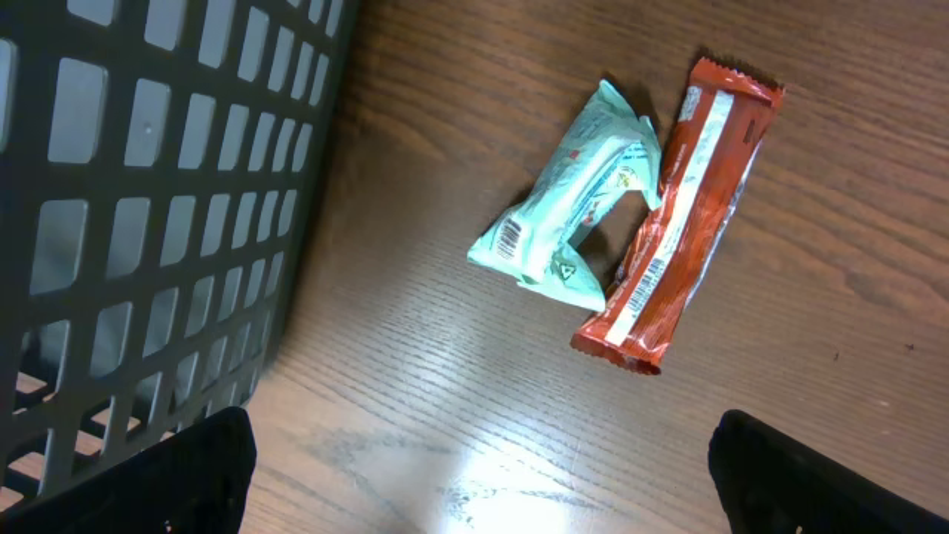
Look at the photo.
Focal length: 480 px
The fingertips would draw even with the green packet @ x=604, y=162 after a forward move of 6.6 in.
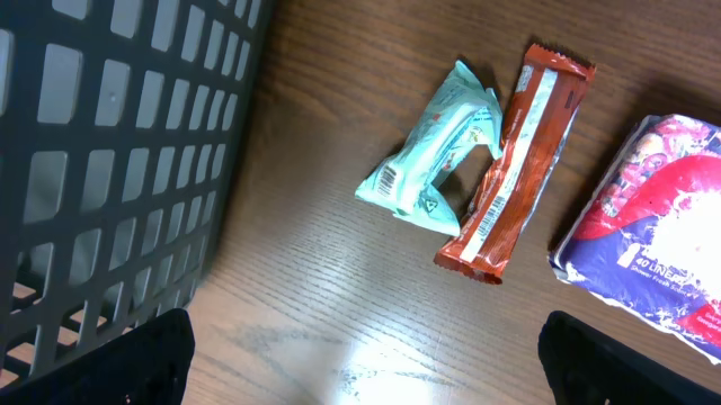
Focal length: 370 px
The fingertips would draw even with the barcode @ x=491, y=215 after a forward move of 6.3 in.
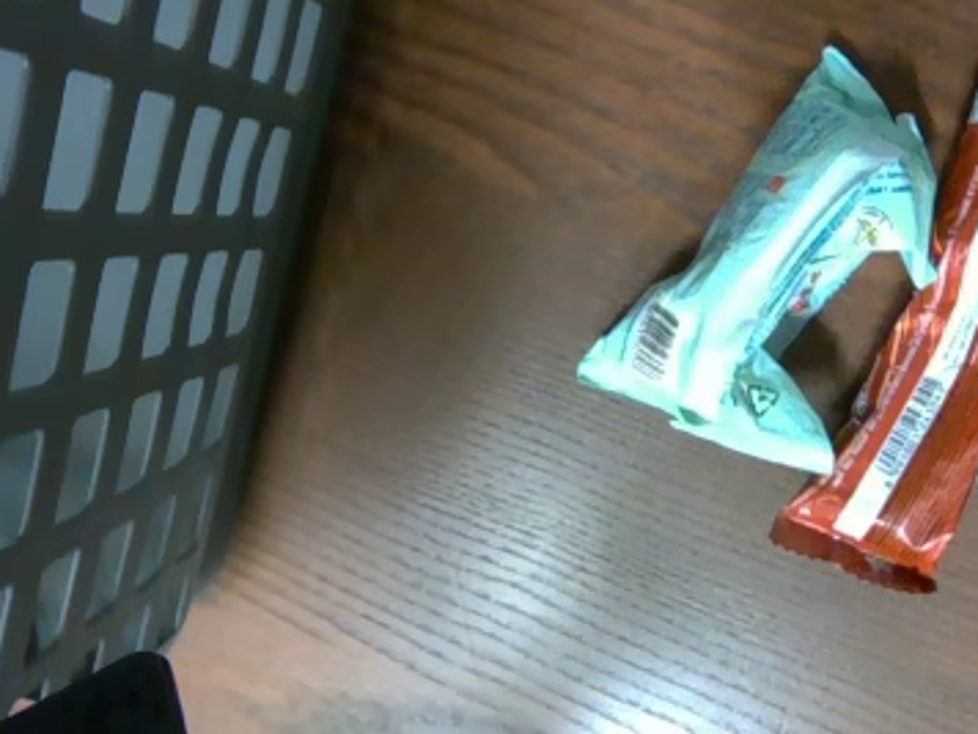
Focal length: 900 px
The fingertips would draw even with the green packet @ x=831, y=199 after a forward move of 6.6 in.
